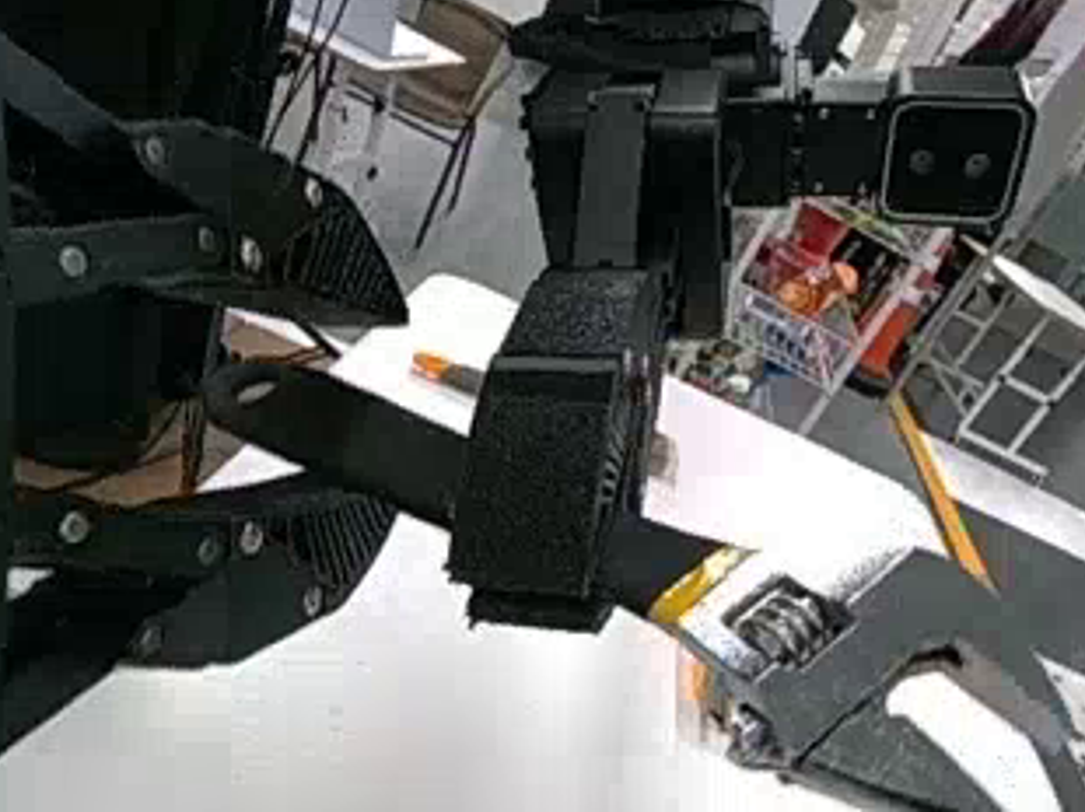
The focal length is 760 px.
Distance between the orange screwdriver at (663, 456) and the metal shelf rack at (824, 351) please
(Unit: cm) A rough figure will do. roughly 86 centimeters
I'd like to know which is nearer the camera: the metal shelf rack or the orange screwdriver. the orange screwdriver
